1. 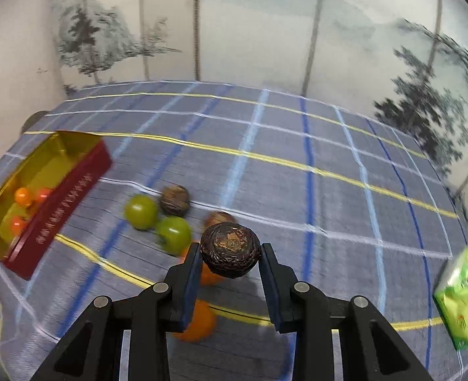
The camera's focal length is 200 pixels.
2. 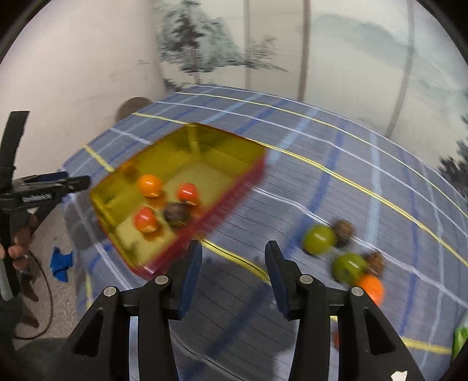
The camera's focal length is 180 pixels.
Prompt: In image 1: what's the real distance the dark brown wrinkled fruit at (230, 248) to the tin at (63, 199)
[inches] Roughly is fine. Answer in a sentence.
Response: I get 9 in.

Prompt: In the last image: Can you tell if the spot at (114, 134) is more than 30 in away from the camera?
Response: no

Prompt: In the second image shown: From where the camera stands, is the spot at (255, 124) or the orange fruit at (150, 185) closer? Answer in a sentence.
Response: That would be the orange fruit at (150, 185).

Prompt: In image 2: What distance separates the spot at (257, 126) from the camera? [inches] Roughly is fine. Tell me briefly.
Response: Somewhere near 16 in.

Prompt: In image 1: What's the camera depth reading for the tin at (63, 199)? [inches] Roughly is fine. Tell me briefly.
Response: Roughly 8 in.

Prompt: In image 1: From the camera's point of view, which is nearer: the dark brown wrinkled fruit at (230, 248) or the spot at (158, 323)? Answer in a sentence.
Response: It looks like the spot at (158, 323) is nearer.

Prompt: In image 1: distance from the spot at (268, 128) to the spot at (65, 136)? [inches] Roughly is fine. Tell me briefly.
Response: Roughly 16 in in a straight line.

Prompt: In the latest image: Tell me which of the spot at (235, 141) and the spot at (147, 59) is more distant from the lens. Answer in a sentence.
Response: The spot at (147, 59) is the farther one.

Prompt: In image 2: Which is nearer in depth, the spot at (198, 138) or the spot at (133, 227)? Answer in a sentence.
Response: It looks like the spot at (133, 227) is nearer.

